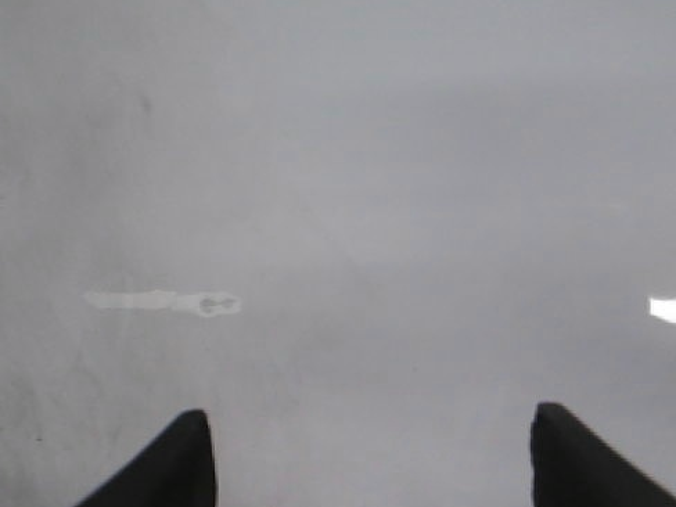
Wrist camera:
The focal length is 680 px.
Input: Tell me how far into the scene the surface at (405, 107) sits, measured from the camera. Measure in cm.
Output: Roughly 23.3 cm.
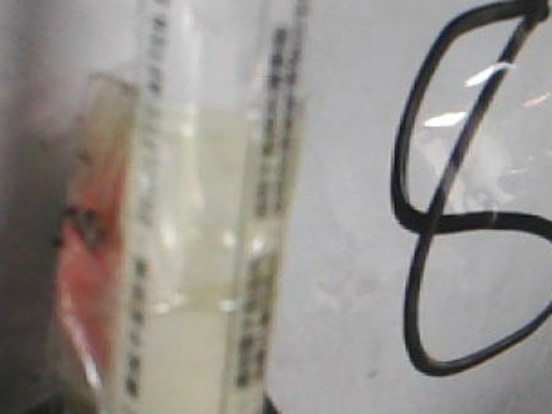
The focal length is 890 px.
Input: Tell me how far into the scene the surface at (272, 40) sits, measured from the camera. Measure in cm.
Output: Roughly 7.6 cm.
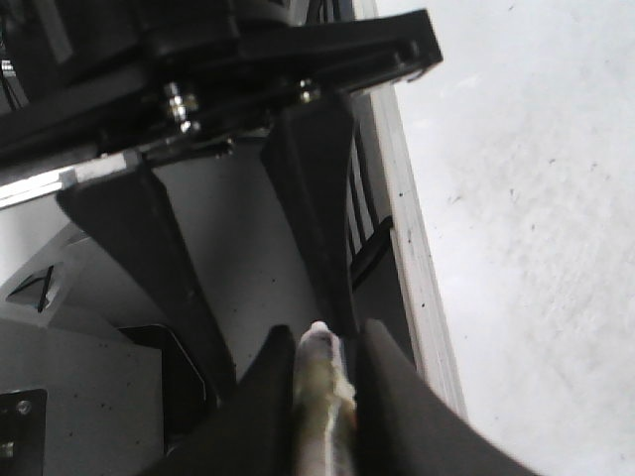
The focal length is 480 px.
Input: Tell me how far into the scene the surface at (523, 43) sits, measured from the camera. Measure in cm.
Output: Roughly 30.9 cm.
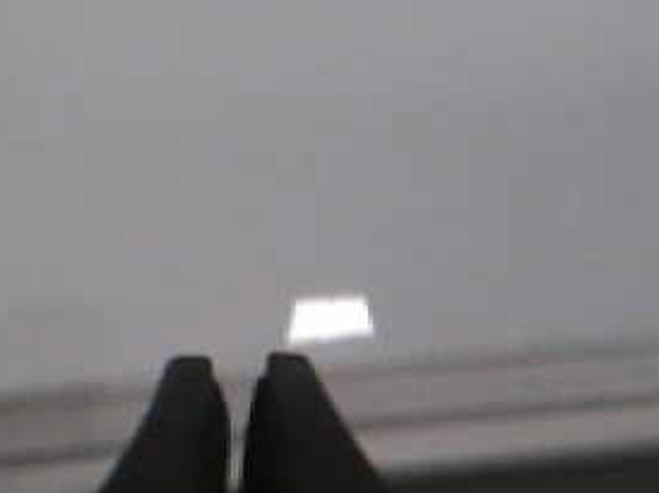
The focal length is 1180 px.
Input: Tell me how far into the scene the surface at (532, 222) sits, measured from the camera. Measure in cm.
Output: Roughly 19.7 cm.
